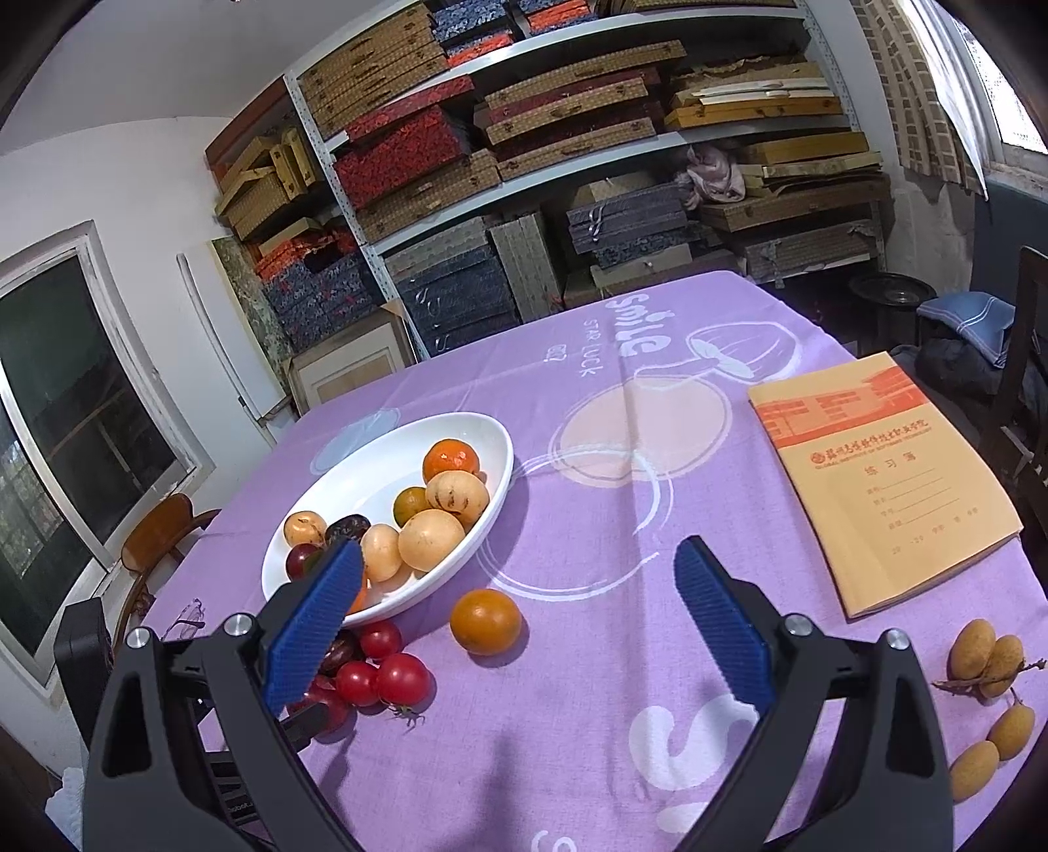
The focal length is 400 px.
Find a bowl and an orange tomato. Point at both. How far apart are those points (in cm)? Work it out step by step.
Bowl: at (365, 484), depth ≈ 41.3 cm
Orange tomato: at (449, 453), depth ≈ 31.4 cm
Gap across the image ≈ 11.8 cm
Depth gap = 41.3 - 31.4 = 9.9 cm
Distance = sqrt(gap across the image^2 + depth gap^2) = sqrt(11.8^2 + 9.9^2) = 15.4 cm
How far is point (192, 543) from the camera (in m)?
1.00
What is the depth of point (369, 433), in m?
0.58
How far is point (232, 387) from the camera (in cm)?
135.3
